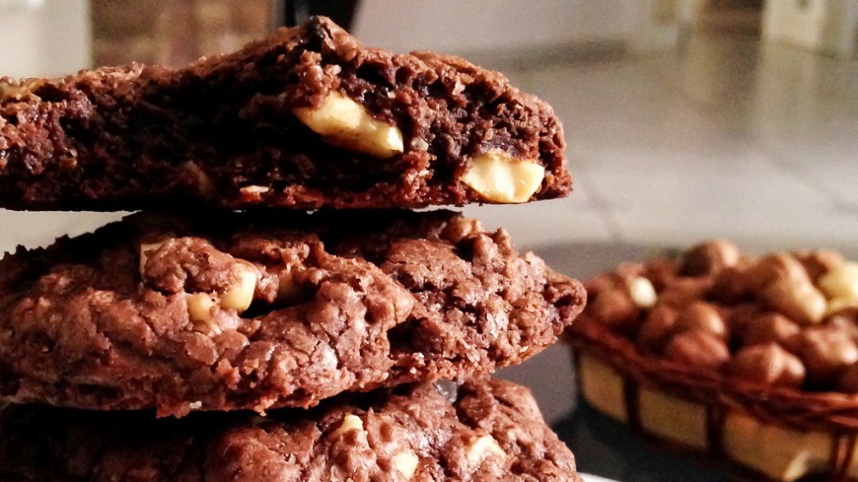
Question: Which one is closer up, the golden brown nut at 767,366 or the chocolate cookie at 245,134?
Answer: The chocolate cookie.

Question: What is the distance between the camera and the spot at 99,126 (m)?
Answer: 0.175 metres.

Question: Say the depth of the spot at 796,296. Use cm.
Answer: 32.3 centimetres.

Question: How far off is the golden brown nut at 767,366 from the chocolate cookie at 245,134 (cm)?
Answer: 15.6 centimetres.

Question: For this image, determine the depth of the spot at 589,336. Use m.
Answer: 0.321 metres.

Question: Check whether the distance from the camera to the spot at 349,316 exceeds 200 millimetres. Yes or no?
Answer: No.

